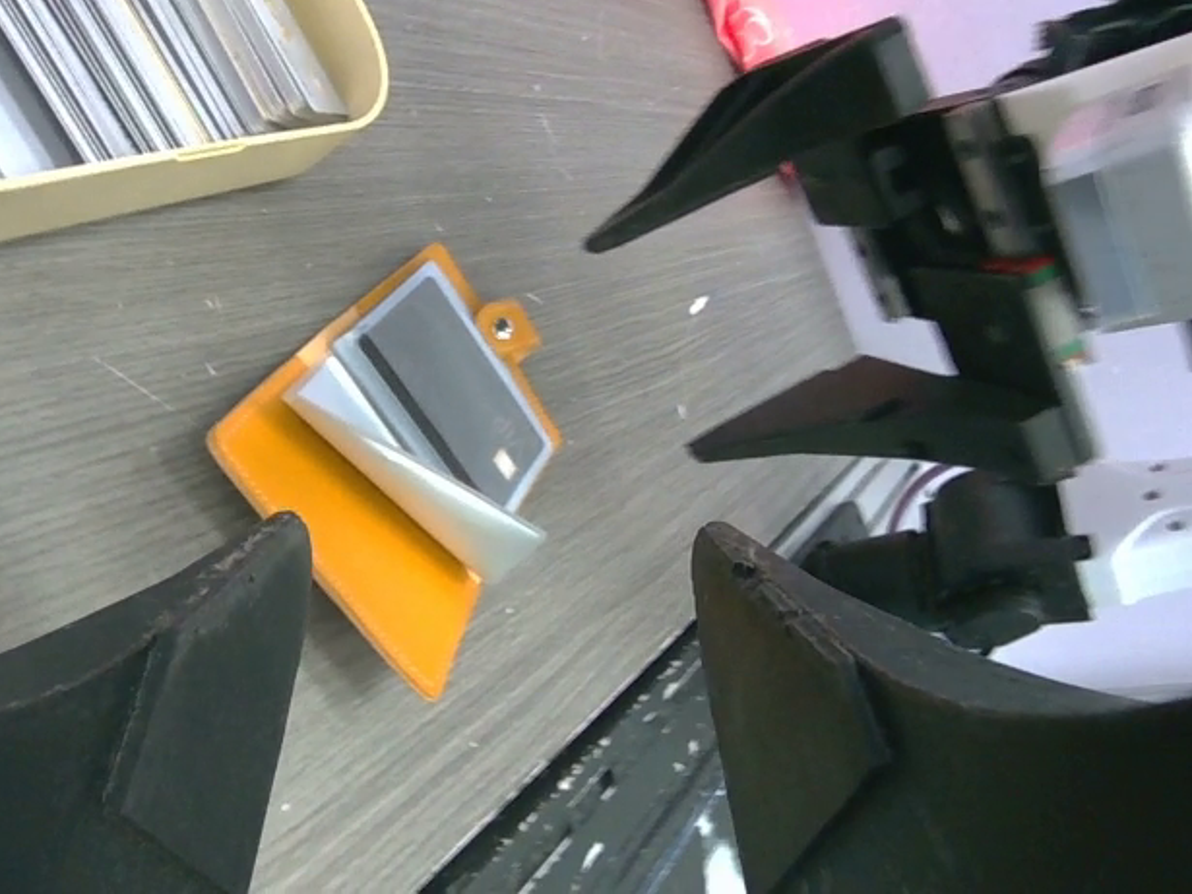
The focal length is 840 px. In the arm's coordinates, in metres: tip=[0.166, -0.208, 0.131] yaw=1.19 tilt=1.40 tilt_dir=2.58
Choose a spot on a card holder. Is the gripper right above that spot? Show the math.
Card holder: at (394, 574)
Spot straight below the gripper: (171, 638)
Offset right in the image ≈ 0.054 m
Offset up in the image ≈ 0.024 m
Image right, in the arm's axes = (cos(yaw), sin(yaw)) = (cos(1.19), sin(1.19)) = (0.372, 0.928)
Image up, in the arm's axes = (-sin(yaw), cos(yaw)) = (-0.928, 0.372)
Move = offset right × image right + offset up × image up = 0.054 × (0.372, 0.928) + 0.024 × (-0.928, 0.372) = (-0.002, 0.059) m
Goal = tip + move = (0.166, -0.208) + (-0.002, 0.059) = (0.164, -0.149) m
Distance to move = √((-0.002)² + 0.059²) = 0.059 m
Lined up (within 0.02 m)? 0.059 ≥ 0.02, so no
